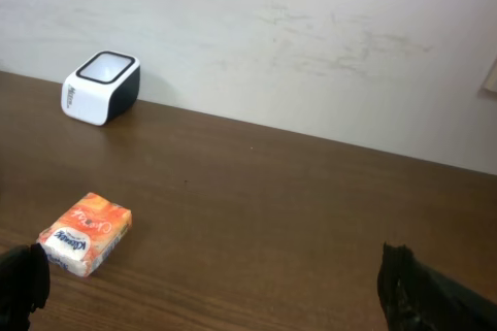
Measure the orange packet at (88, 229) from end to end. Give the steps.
Physical size ~ 7.5 cm
Edge pixels: (55, 263), (114, 204)
Apparent size = sqrt((114 - 55)**2 + (263 - 204)**2) = 83 px
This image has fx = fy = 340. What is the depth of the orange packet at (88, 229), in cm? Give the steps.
Distance from the camera = focal length * physical size / apparent size = 340 * 7.5 / 83 = 30.7 cm
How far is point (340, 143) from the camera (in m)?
0.611
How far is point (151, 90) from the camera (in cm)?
64.9
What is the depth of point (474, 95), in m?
0.538
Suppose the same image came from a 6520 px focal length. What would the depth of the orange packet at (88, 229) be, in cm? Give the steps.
Distance from the camera = focal length * physical size / apparent size = 6520 * 7.5 / 83 = 589.2 cm
